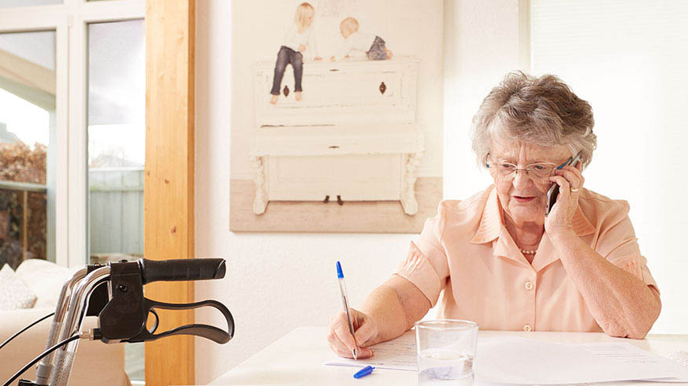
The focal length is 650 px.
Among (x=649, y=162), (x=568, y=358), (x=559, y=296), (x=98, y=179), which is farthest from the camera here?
(x=98, y=179)

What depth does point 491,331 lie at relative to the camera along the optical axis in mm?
1498

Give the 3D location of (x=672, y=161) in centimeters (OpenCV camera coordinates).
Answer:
(137, -13, 269)

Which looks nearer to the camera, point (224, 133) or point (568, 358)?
point (568, 358)

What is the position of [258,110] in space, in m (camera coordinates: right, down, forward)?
(-0.37, -0.36, 2.82)

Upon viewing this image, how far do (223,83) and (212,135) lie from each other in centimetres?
24

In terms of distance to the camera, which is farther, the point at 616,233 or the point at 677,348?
the point at 616,233

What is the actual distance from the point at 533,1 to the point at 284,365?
2213mm

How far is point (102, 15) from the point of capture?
10.3 feet

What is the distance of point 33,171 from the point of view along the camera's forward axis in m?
3.30

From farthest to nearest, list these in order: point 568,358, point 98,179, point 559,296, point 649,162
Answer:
point 98,179 → point 649,162 → point 559,296 → point 568,358

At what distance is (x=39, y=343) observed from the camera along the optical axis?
2.20m

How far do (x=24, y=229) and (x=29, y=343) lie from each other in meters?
1.33

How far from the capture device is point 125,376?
7.86 ft

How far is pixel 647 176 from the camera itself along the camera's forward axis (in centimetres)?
271

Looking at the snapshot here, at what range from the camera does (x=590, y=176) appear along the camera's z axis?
275 centimetres

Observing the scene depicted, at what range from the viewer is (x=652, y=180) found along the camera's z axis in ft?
8.87

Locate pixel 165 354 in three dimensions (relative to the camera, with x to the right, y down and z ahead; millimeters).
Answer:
(-784, 710, 2875)

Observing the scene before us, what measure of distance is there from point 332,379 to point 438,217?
2.76ft

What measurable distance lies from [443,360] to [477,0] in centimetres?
215

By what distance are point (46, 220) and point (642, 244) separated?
2.80 metres

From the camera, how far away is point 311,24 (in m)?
2.78
